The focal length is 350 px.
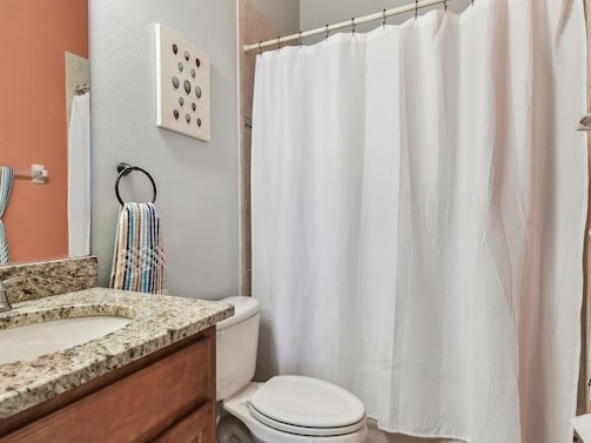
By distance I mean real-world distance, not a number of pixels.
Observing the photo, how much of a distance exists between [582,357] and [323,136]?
4.33ft

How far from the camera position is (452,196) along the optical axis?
142 cm

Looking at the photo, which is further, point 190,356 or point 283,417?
point 283,417

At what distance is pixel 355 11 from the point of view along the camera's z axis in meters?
2.25

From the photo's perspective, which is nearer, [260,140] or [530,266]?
[530,266]

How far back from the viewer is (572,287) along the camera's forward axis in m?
1.29

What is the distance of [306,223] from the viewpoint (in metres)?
1.67

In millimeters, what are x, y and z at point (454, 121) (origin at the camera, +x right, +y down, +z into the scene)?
(631, -399, 1402)

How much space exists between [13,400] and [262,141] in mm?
1451

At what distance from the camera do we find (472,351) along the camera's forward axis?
137 cm

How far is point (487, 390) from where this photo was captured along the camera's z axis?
4.36 feet

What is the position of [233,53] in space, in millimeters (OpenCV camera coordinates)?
(-302, -813, 1676)

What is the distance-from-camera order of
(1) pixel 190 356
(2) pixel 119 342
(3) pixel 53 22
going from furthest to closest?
1. (3) pixel 53 22
2. (1) pixel 190 356
3. (2) pixel 119 342

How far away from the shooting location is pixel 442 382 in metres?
1.45

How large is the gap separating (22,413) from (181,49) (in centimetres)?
126

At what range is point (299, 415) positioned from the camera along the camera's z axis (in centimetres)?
124

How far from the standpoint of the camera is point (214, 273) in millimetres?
1551

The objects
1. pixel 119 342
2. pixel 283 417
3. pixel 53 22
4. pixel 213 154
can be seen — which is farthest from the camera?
pixel 213 154

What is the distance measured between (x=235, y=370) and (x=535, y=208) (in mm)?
1293

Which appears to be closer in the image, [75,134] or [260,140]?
[75,134]

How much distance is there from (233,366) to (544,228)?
1301 millimetres

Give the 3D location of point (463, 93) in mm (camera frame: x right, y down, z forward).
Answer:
(659, -504, 1380)

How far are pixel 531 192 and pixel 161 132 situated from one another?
1.36 metres
